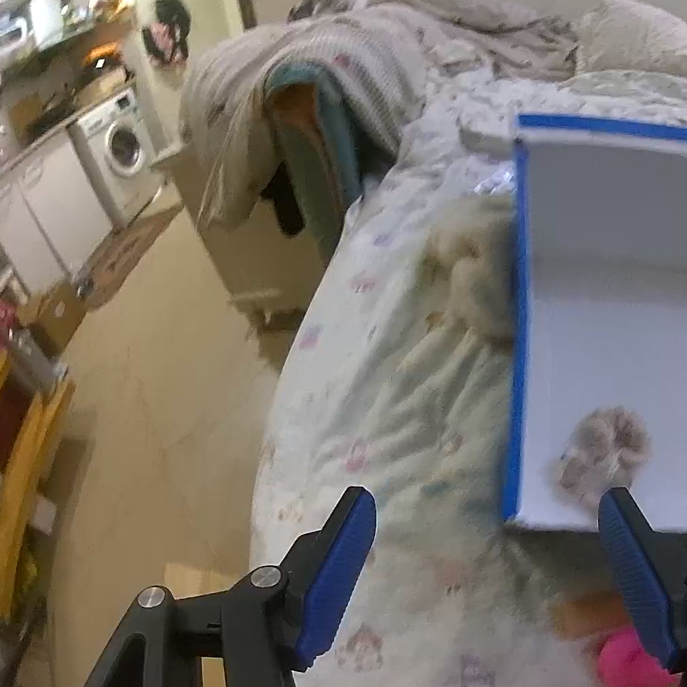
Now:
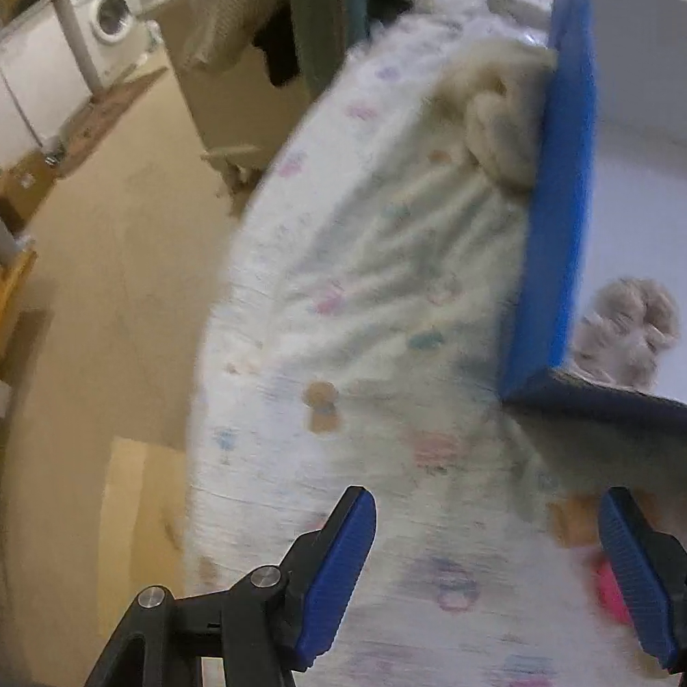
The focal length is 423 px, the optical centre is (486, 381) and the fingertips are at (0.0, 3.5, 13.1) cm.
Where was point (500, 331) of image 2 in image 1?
[497, 473]
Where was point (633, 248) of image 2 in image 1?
[602, 380]
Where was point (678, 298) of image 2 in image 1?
[646, 418]
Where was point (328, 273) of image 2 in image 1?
[351, 436]
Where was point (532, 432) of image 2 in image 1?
[531, 551]
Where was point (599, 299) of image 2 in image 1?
[576, 433]
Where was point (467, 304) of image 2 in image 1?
[467, 454]
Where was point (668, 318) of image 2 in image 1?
[638, 438]
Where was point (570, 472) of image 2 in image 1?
[566, 580]
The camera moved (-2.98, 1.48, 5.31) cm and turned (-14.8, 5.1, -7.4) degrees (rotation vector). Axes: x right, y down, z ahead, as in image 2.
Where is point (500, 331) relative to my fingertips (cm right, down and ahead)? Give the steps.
Match in image 1: (497, 473)
Lens distortion: small
Without the rotation = (497, 473) rotated by (14.8, -5.1, 7.4) degrees = (455, 361)
Disparity in x = 455 - 500 = -45 px
Pixels from centre = 455 - 486 = -31 px
Depth = (focal length × move right - pixels from centre × move ahead) / disparity = (423 × (-2.98) - (-31) × 5.31) / (-45) = (-1260.54 - (-164.61)) / (-45) = -1095.93 / (-45) = 24.4 cm
Right of the camera = (x - centre x) × depth / focal length = (500 - 486) × 24.4 / 423 = 0.8 cm
Down from the camera = (y - centre y) × depth / focal length = (331 - 381) × 24.4 / 423 = -2.9 cm
Offset = (right, down, depth) - fingertips = (0.8, -2.9, 24.4) - (0.0, 3.5, 13.1) = (0.8, -6.4, 11.3) cm
Would closing now pinch that exact spot? no
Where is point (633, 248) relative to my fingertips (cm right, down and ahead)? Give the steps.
Match in image 1: (602, 380)
Lens distortion: too large to triangulate
Depth by eye ≈ 24.8 cm
Right of the camera ≈ 9.3 cm
Down from the camera ≈ -8.5 cm
Offset = (right, down, depth) - fingertips = (9.3, -8.5, 24.8) - (0.0, 3.5, 13.1) = (9.3, -12.0, 11.7) cm
Would closing now pinch that exact spot? no
